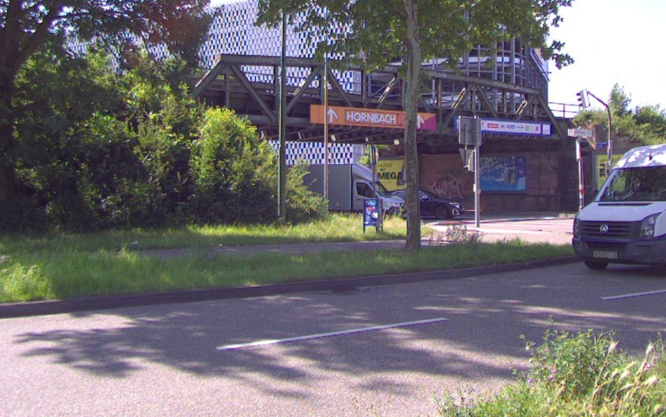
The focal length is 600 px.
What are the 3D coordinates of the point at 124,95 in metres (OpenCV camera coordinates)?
(-8.37, -4.36, 23.68)

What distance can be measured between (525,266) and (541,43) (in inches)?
258

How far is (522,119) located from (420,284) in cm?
3476

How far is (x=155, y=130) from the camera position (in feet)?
72.8

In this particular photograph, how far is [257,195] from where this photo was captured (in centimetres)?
2299

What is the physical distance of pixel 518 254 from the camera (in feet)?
43.7

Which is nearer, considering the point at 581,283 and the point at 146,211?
the point at 581,283

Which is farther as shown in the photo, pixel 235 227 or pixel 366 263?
pixel 235 227

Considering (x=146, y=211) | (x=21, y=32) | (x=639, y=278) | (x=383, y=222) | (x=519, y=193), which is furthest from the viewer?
(x=519, y=193)

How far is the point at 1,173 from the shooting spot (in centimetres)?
1867

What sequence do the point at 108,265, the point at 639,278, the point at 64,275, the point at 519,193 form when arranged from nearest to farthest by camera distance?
the point at 64,275, the point at 108,265, the point at 639,278, the point at 519,193

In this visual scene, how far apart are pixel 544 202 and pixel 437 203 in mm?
14947

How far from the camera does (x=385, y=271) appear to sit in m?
10.9

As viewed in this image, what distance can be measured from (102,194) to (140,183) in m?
1.26

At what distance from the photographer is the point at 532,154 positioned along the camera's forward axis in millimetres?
45211

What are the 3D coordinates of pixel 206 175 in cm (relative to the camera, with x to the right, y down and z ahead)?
(-460, -114, 2157)

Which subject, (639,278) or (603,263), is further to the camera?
(603,263)

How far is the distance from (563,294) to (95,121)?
18.4 metres

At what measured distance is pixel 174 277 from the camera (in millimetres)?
9707

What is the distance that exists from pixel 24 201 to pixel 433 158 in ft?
114

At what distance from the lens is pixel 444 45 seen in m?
16.9

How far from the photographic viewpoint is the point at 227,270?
10.3 metres

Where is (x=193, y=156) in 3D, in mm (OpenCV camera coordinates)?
(-5283, -1909, 22584)
